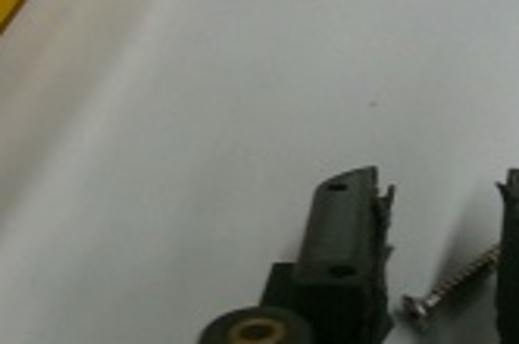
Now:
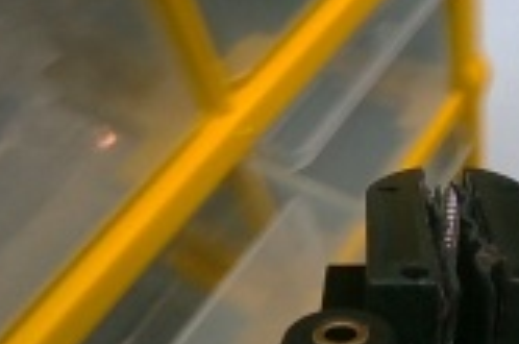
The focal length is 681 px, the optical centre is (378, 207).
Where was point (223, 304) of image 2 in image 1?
out of view
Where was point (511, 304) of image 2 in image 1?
on the gripper
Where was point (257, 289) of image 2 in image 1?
out of view
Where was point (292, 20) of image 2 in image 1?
out of view
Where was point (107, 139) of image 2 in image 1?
out of view
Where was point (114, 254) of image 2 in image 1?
out of view
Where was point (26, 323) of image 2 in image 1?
out of view
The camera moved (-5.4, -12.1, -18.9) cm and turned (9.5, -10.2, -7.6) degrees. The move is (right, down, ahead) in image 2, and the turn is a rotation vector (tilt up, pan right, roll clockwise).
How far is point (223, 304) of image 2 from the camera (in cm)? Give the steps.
In image 1: out of view, so can't triangulate
Estimated depth ≈ 17.1 cm
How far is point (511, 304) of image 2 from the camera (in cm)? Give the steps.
In image 1: it moves with the camera, so can't triangulate
Estimated depth ≈ 7.7 cm
